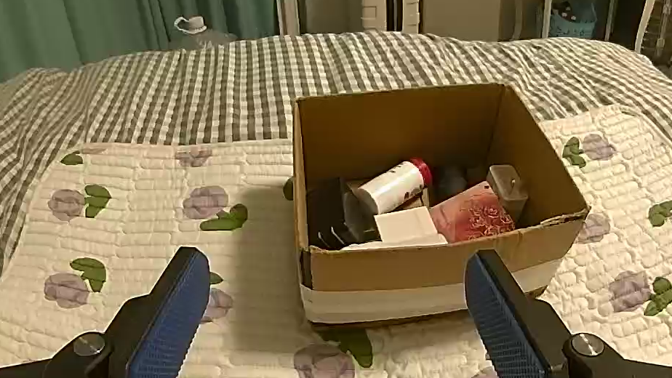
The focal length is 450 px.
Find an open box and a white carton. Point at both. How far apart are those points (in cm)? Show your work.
Open box: at (425, 275), depth ~ 29.5 cm
White carton: at (405, 228), depth ~ 39.5 cm
Gap across the image ~ 1.4 cm
Depth gap = 39.5 - 29.5 = 10.0 cm
Straight-line distance = sqrt(gap across the image**2 + depth gap**2) = sqrt(1.4**2 + 10.0**2) = 10.1 cm
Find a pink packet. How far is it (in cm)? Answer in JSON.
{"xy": [473, 217], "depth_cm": 38.6}
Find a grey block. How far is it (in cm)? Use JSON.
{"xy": [509, 188], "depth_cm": 39.7}
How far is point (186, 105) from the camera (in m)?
0.583
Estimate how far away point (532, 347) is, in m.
0.077
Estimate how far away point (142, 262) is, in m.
0.391
